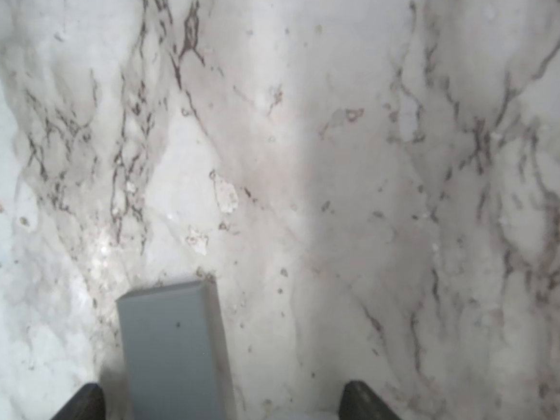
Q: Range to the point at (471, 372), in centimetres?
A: 11.0 centimetres
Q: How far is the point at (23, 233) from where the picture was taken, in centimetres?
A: 8.5 centimetres
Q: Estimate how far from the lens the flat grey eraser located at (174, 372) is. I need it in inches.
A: 3.3 inches
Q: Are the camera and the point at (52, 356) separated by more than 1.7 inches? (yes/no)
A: yes
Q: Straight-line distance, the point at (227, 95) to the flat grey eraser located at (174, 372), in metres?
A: 0.076 metres
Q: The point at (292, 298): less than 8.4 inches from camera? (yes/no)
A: yes
